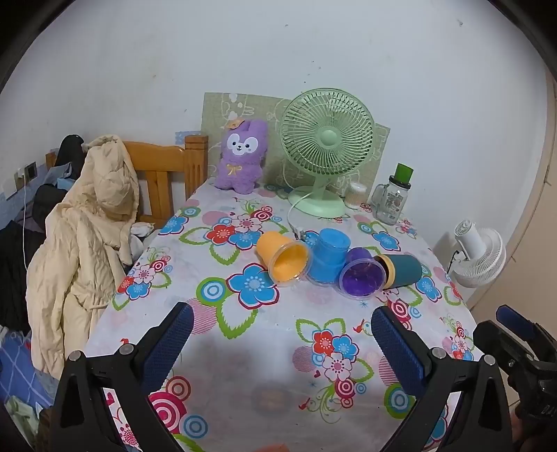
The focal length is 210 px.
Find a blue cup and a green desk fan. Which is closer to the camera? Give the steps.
Blue cup: pixel (329, 256), depth ≈ 32.8 cm
Green desk fan: pixel (326, 150), depth ≈ 42.6 cm
Depths: 32.8 < 42.6
Closer to the camera: blue cup
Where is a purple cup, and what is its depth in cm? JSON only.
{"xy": [362, 276], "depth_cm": 34.6}
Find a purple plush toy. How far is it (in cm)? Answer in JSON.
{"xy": [242, 156], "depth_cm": 55.2}
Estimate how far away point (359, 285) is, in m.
0.343
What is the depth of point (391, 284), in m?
0.344
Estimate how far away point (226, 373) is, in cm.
21.2
